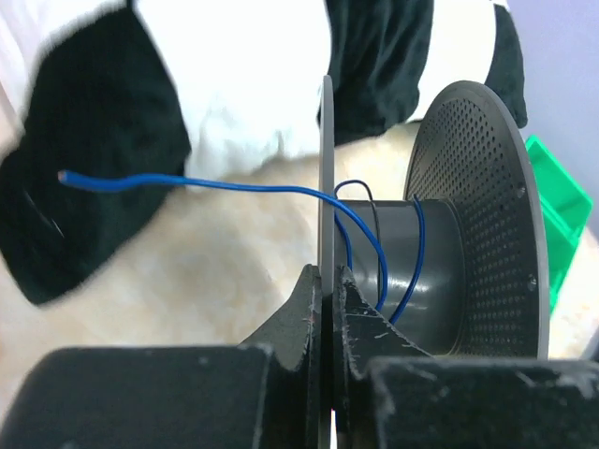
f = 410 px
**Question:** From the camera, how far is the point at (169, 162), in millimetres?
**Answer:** roughly 287 mm

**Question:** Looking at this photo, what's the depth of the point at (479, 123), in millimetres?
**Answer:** roughly 157 mm

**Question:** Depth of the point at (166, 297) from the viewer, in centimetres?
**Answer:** roughly 34.5 cm

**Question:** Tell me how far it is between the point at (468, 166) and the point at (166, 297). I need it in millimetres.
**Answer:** roughly 269 mm

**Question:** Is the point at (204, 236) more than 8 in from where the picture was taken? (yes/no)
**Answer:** yes

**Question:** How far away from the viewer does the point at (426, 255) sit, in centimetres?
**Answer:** roughly 17.0 cm

